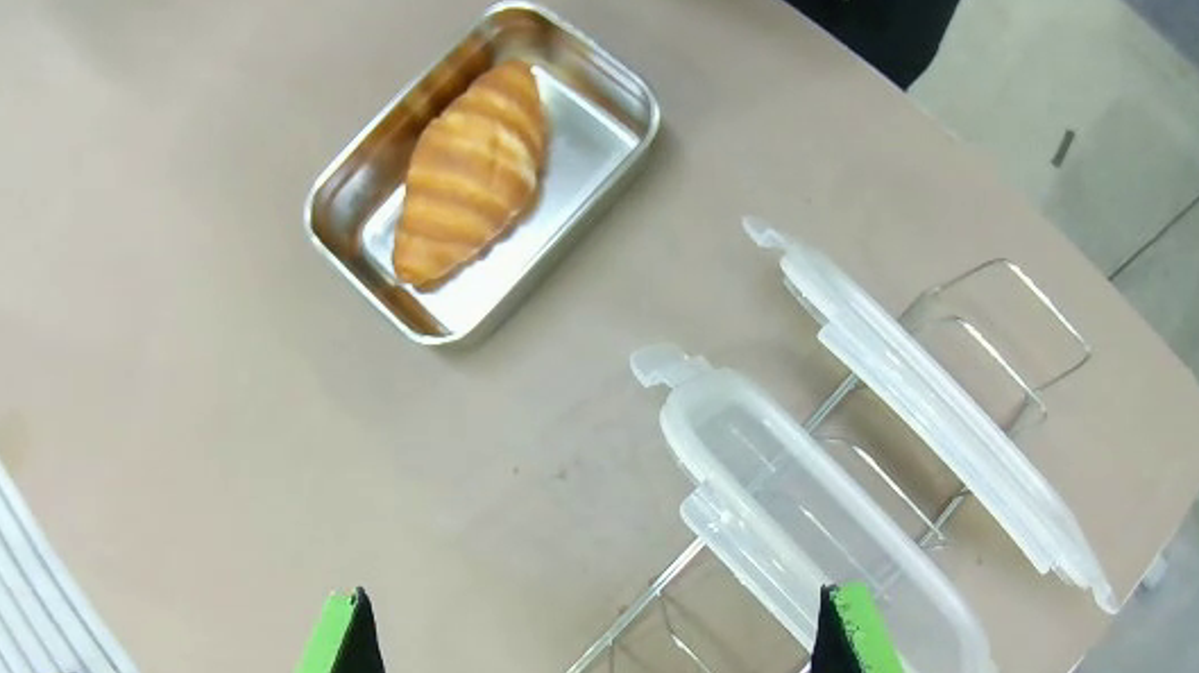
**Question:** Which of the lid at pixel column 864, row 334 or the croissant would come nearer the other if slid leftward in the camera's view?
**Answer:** the lid

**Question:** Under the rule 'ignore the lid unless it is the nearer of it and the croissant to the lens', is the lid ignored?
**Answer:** no

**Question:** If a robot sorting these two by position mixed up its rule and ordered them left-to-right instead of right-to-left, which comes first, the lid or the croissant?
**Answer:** the croissant

